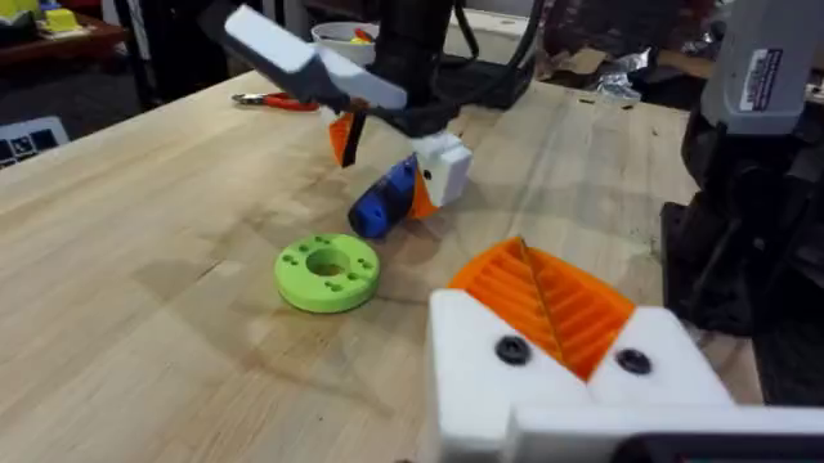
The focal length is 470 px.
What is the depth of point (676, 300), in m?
0.409
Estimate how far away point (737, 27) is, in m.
0.344
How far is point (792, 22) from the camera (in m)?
0.316
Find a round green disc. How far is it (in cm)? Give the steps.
Position in the image: (327, 269)
Endpoints: (274, 273), (377, 273)
Apparent size = 377 - 274 = 103 px
Actual size ≈ 8.4 cm
Distance = focal length × actual size / apparent size = 470 × 8.4 / 103 = 38.3 cm
